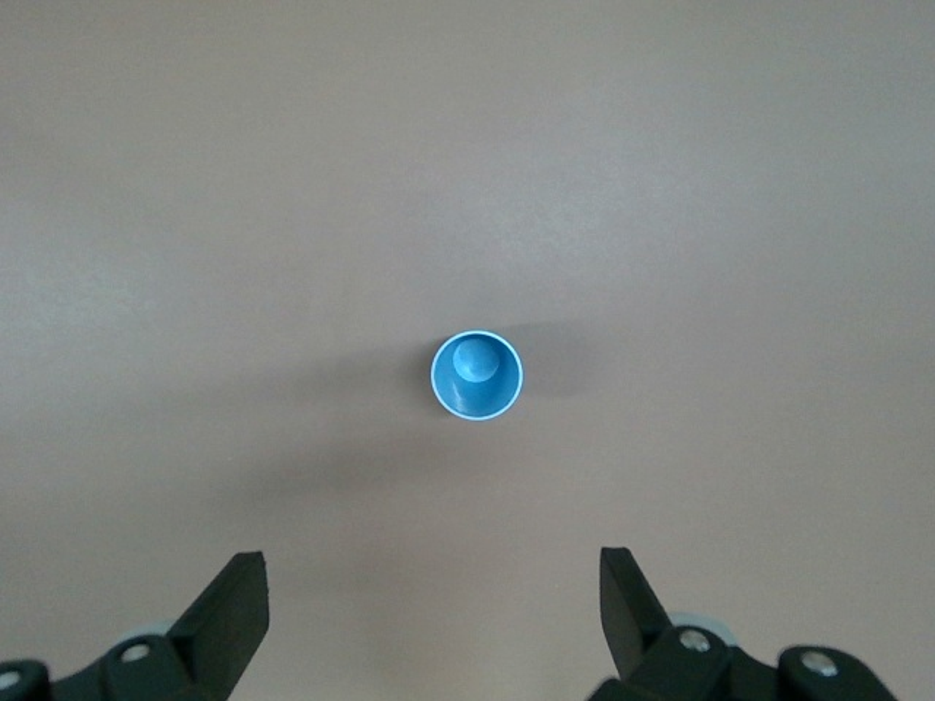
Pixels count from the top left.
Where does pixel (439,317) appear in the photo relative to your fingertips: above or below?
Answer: above
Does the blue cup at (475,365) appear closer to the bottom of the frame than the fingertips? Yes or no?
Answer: no
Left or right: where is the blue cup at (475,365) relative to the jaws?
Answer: right
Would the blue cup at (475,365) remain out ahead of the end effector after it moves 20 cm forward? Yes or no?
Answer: yes
